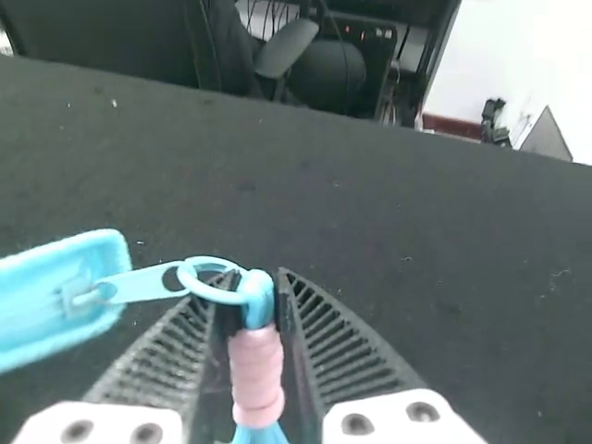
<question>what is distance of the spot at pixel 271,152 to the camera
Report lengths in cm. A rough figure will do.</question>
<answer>34 cm.</answer>
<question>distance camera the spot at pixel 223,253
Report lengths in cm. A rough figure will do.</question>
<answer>27 cm.</answer>
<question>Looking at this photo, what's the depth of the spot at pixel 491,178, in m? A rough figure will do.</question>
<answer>0.33 m.</answer>
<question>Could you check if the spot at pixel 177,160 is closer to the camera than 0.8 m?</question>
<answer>Yes.</answer>
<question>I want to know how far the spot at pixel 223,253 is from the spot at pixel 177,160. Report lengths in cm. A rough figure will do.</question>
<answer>10 cm.</answer>
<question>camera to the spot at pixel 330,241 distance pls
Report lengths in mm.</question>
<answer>277 mm.</answer>
